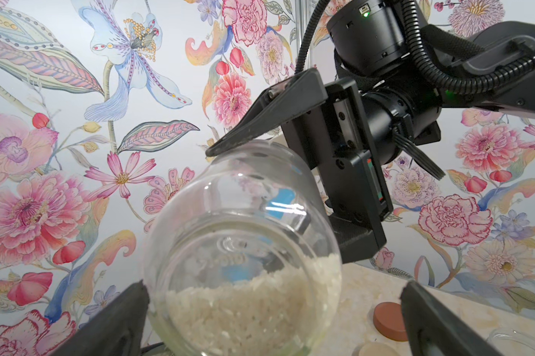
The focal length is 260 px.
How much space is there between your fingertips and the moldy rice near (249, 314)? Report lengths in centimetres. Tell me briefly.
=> The moldy rice near (249, 314) lies roughly 1.1 centimetres from the fingertips.
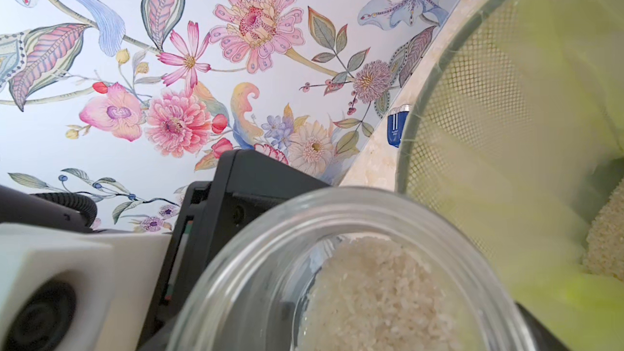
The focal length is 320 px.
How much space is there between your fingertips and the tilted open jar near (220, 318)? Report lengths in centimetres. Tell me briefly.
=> The tilted open jar near (220, 318) lies roughly 3.7 centimetres from the fingertips.
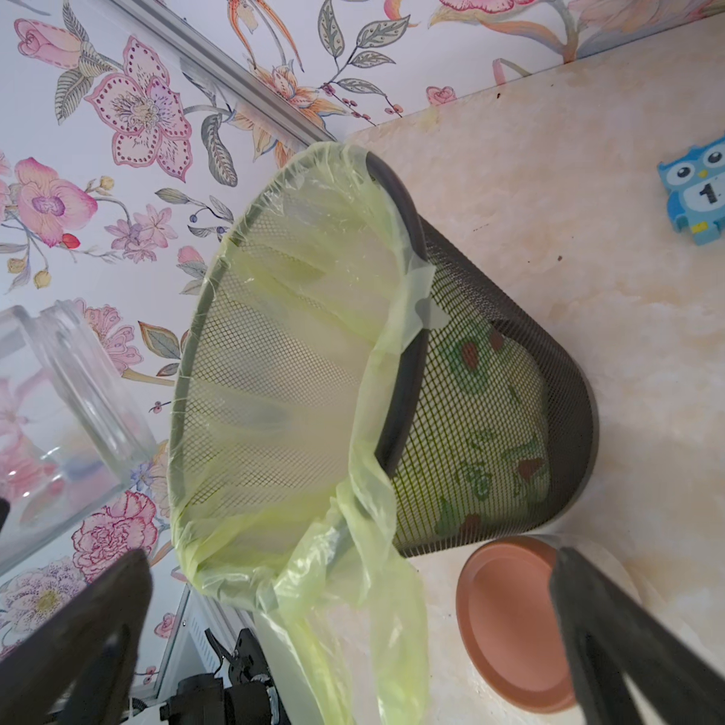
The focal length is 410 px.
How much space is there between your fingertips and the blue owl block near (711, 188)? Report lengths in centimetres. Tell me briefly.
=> The blue owl block near (711, 188) lies roughly 37.1 centimetres from the fingertips.
